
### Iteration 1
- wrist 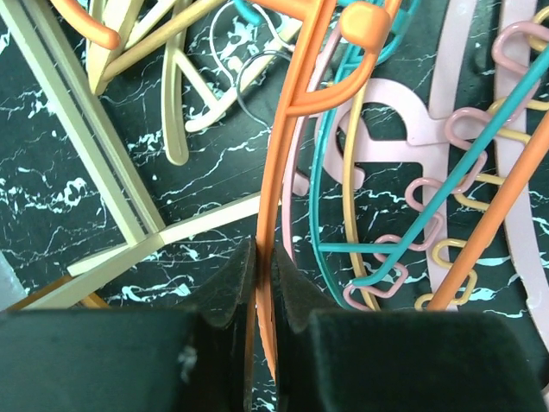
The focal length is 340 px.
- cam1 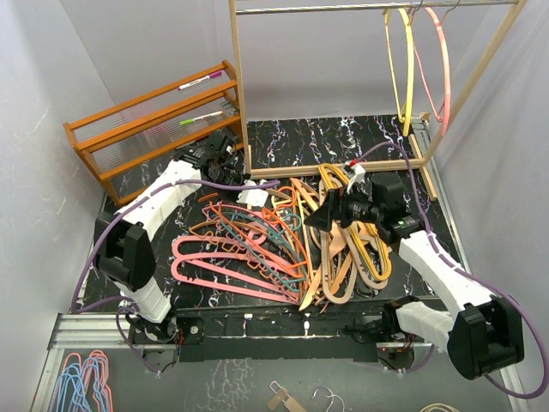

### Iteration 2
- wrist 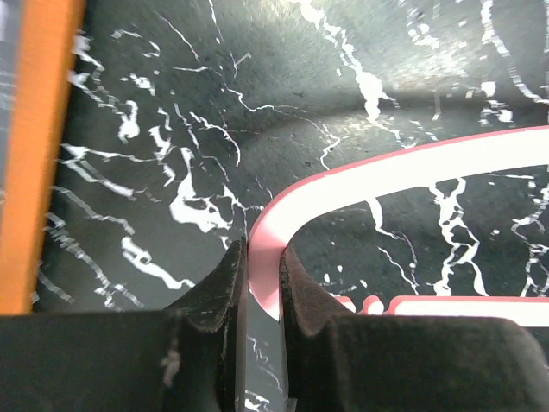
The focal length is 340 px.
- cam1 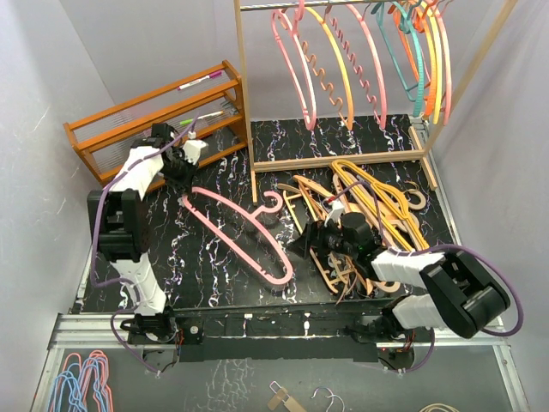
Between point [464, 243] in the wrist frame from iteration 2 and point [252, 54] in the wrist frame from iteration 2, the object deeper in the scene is point [464, 243] in the wrist frame from iteration 2.
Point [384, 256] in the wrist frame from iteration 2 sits 24.0 cm from the camera.
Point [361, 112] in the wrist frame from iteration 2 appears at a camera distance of 19.5 cm.
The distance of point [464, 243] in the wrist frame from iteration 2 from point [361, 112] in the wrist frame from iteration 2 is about 12.5 cm.
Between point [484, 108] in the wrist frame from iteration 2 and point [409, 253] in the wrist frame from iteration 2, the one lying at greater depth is point [409, 253] in the wrist frame from iteration 2.
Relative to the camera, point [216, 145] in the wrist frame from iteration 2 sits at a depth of 19.7 cm.
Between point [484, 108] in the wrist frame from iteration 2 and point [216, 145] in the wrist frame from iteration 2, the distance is 15.8 cm.
